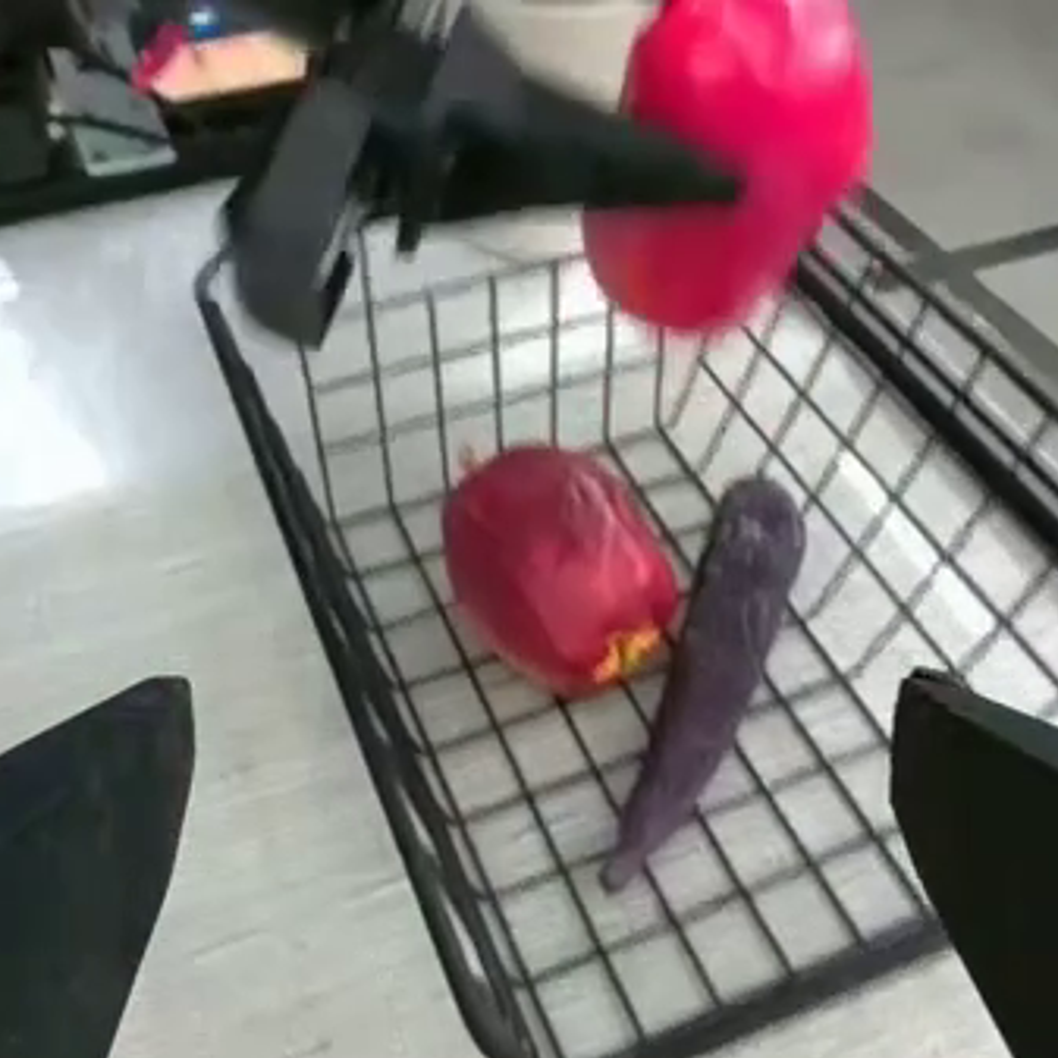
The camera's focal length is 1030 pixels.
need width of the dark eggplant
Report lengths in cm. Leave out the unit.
2.8
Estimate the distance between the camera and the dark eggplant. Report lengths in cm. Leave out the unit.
35.0
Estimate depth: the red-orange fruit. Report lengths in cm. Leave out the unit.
33.6
